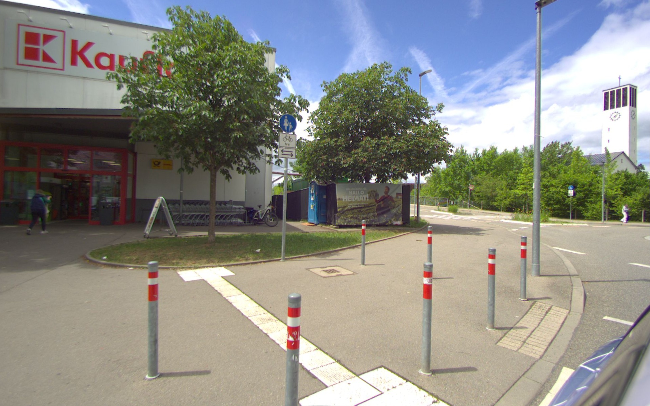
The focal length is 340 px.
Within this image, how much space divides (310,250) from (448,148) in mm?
8006

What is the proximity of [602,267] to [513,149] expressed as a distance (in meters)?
45.7

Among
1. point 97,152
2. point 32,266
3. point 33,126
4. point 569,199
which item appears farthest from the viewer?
point 569,199

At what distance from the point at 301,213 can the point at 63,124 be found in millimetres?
12335

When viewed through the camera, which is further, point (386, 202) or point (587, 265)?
point (386, 202)

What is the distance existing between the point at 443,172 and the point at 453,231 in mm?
38360

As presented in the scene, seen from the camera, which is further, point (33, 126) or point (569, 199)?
point (569, 199)

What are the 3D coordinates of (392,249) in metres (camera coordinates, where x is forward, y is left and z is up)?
(8.93, -1.90, -1.29)

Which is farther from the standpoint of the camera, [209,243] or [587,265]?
[209,243]

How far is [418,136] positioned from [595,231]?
12138 mm

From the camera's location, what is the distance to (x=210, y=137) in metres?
8.66

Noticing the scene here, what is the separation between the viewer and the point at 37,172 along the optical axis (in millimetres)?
15229

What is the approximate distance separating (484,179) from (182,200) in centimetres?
3640

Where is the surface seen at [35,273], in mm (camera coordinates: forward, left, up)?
(6391, 5433, -1356)

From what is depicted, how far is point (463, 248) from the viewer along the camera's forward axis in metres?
9.24

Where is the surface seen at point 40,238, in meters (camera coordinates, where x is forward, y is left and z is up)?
(10.94, 9.10, -1.23)

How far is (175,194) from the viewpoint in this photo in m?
18.9

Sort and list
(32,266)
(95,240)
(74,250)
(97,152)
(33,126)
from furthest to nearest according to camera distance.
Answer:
(97,152)
(33,126)
(95,240)
(74,250)
(32,266)

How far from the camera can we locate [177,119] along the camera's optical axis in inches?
349

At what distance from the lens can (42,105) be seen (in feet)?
55.5

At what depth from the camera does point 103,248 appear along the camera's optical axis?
911cm

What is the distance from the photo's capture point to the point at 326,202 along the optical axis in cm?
1719

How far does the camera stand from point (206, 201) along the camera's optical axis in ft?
63.4
